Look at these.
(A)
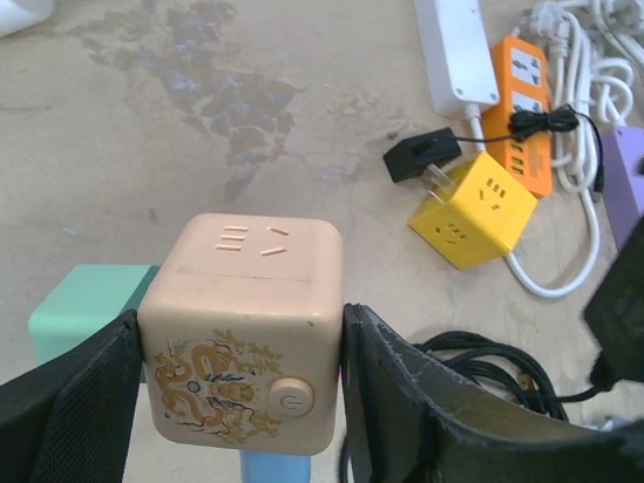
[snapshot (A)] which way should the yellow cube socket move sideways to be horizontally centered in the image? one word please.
Left.
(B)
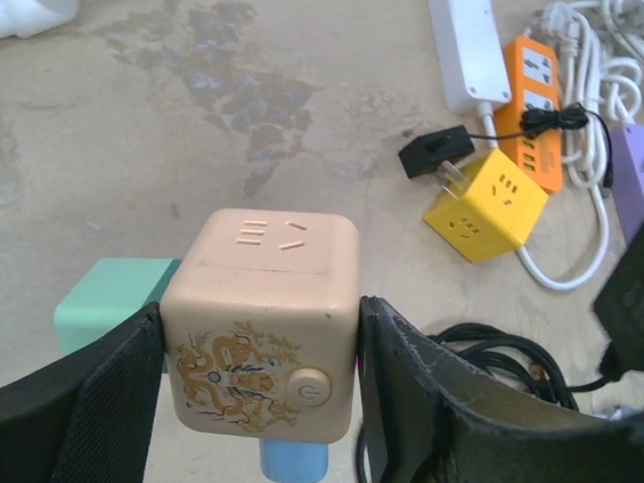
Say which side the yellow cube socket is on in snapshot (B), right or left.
Right.
